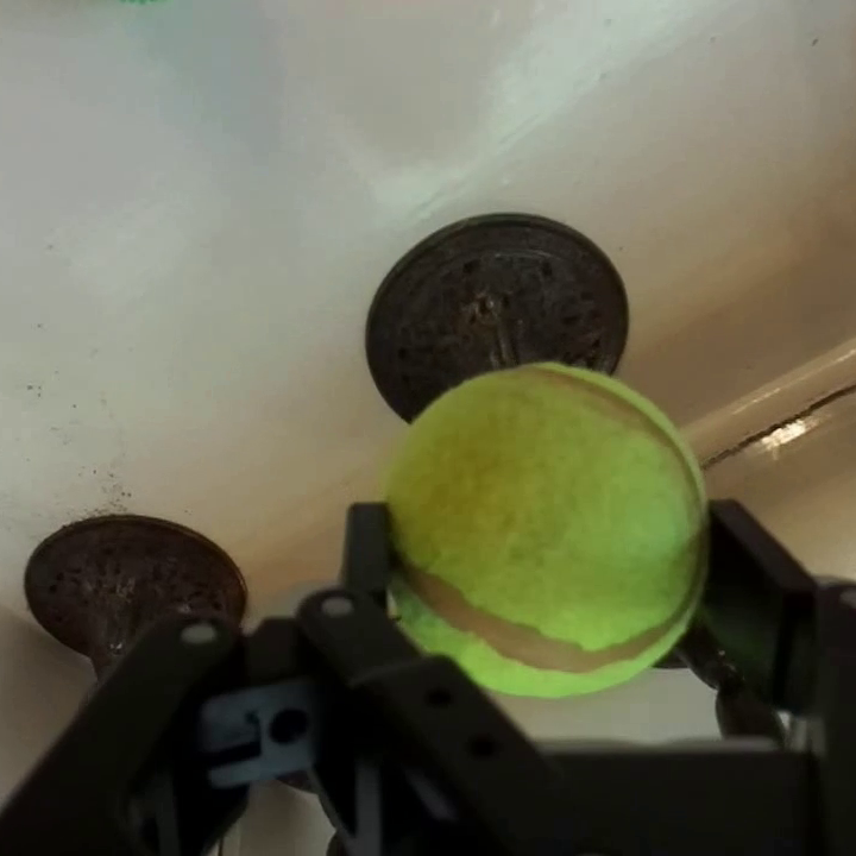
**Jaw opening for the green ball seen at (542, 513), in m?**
~0.052 metres

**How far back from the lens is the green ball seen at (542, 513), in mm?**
~138 millimetres

